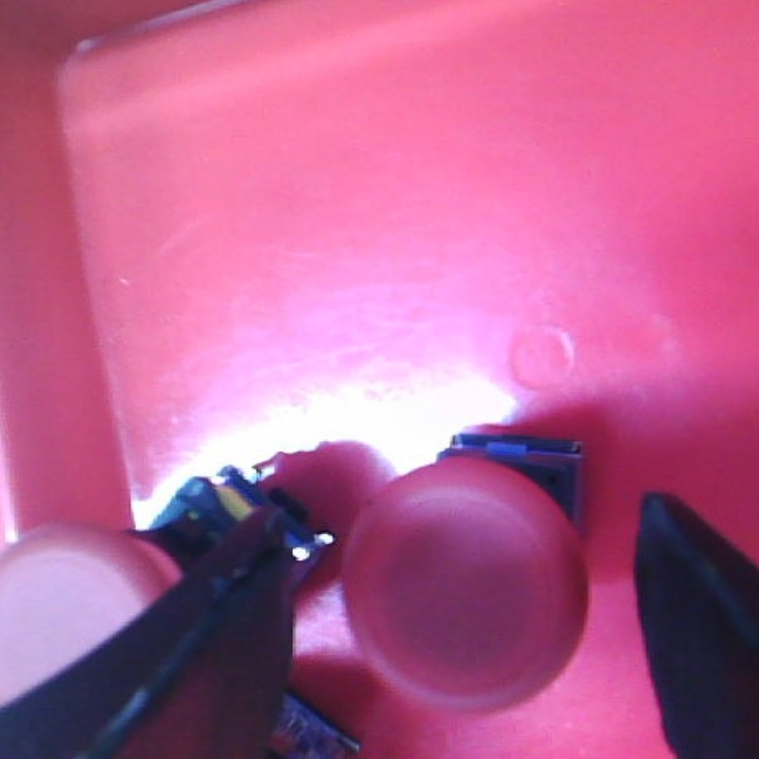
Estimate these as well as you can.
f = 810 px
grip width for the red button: 3.8cm
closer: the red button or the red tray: the red button
